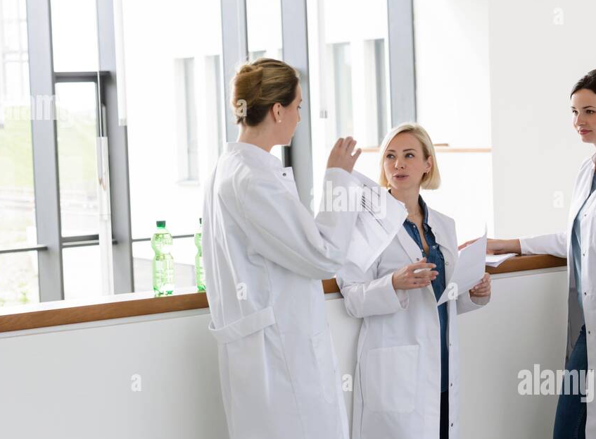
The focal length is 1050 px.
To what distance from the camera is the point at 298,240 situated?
250 cm

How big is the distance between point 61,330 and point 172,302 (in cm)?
29

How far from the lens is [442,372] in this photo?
116 inches

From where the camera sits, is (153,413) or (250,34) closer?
(153,413)

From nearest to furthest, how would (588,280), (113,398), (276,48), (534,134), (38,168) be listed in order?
(113,398)
(588,280)
(534,134)
(38,168)
(276,48)

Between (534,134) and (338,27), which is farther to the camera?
(338,27)

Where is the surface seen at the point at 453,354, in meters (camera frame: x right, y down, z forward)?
(0.44, 0.38, 2.95)

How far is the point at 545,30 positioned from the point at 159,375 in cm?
372

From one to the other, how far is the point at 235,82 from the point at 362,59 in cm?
697

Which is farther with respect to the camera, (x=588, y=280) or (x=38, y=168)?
(x=38, y=168)

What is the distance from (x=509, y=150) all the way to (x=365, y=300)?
3.25 meters

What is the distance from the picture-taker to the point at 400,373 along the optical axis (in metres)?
2.85

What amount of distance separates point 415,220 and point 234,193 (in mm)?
670

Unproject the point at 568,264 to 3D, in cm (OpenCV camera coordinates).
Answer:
(85, 14, 325)

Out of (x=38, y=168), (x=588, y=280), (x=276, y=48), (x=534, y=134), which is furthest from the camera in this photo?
(x=276, y=48)

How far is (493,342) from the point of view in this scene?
10.6ft

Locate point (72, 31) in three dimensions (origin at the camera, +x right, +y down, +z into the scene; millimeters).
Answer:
(-1675, -1395, 7916)

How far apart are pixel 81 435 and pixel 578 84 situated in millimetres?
1721

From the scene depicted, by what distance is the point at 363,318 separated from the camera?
9.63ft

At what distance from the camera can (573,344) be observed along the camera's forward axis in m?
3.27

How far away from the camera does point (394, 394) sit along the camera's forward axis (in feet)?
9.36

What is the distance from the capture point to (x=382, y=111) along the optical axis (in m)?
9.44

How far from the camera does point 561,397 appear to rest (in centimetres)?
324
